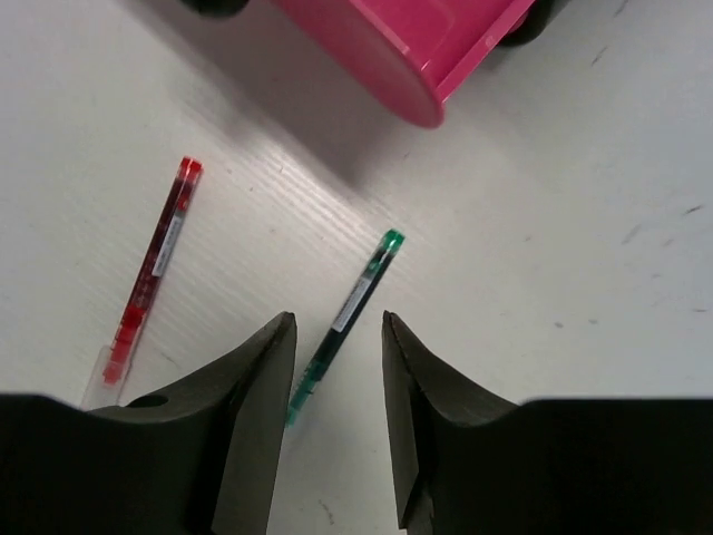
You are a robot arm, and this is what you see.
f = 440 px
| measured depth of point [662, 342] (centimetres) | 25.5 |
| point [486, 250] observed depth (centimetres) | 23.7 |
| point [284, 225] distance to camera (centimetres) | 22.1 |
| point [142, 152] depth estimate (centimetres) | 21.0 |
